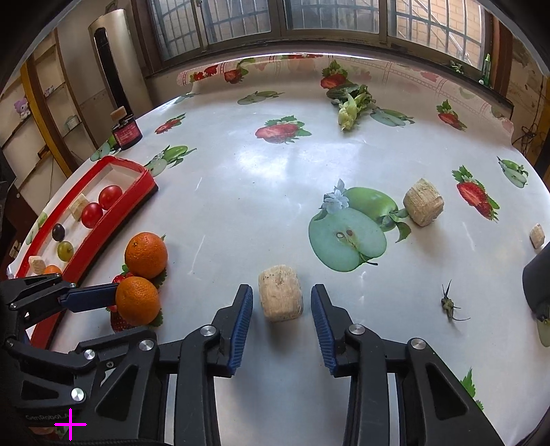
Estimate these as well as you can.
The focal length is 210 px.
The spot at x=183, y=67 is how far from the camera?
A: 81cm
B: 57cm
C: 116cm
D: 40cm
C
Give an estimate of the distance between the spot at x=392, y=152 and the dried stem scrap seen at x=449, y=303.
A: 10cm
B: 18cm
B
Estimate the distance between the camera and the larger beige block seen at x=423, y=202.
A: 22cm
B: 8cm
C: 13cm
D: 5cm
C
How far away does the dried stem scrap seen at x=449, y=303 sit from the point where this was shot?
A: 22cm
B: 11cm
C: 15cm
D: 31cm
B
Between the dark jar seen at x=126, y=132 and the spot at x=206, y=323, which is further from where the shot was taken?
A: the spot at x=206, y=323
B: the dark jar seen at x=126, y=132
B
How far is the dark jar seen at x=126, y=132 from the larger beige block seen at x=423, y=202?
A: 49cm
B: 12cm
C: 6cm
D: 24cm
A
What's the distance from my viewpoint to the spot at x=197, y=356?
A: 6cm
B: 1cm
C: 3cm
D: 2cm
A
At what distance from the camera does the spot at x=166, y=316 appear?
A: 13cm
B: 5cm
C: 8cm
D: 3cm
A
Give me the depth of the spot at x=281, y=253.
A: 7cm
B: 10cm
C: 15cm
C
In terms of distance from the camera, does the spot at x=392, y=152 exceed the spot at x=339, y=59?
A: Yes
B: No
B
